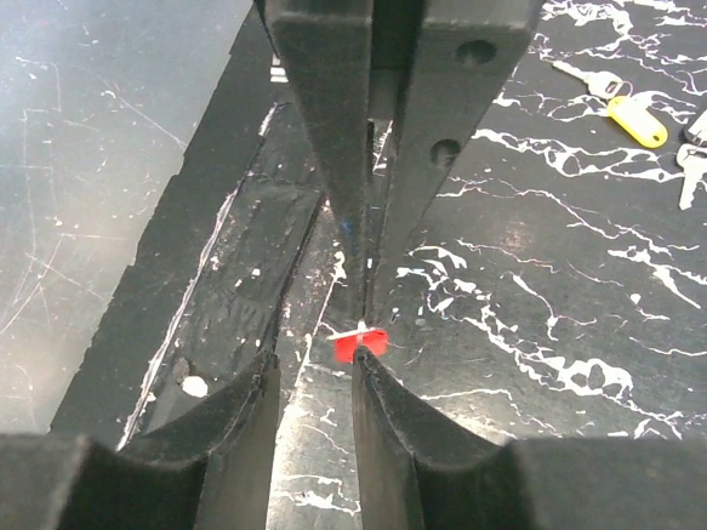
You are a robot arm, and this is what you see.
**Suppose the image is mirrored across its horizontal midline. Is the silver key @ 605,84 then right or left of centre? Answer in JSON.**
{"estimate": "right"}

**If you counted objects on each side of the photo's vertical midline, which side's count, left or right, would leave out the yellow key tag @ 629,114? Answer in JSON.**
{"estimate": "left"}

